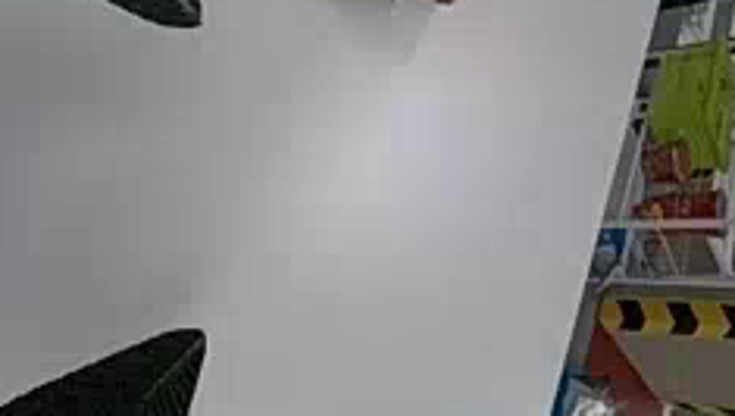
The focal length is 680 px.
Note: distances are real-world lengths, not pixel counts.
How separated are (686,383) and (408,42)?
8.723 ft

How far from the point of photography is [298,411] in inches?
13.85

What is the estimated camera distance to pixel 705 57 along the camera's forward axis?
188.8 centimetres

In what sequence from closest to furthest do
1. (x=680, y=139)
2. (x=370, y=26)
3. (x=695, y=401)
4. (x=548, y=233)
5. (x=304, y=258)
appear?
(x=304, y=258), (x=370, y=26), (x=548, y=233), (x=680, y=139), (x=695, y=401)

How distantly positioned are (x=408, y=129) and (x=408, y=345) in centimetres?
13.1

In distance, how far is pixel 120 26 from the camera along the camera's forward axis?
28.9 centimetres

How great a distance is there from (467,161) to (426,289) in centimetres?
9.7

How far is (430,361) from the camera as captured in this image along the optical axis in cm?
43.0

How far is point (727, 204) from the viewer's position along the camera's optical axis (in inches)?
70.64

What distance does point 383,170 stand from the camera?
402 mm

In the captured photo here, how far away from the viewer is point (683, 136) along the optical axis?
5.934ft

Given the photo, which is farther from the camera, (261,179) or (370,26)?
(370,26)

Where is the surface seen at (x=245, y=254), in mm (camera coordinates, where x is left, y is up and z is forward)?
(56, -22, 331)

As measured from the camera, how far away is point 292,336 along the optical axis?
35.0 cm

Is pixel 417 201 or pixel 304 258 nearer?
pixel 304 258

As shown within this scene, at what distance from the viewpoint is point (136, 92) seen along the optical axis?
0.29m

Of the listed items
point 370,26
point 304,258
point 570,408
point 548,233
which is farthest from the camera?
point 570,408

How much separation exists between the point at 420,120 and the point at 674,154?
5.143 feet

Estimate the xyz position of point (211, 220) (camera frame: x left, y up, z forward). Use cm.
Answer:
(6.9, -0.5, 31.9)

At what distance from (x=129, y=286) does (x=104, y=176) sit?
45mm

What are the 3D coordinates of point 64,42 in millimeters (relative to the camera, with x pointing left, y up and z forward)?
(114, 64, 273)

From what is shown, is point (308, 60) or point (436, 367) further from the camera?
point (436, 367)

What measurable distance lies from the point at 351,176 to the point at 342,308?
0.07m
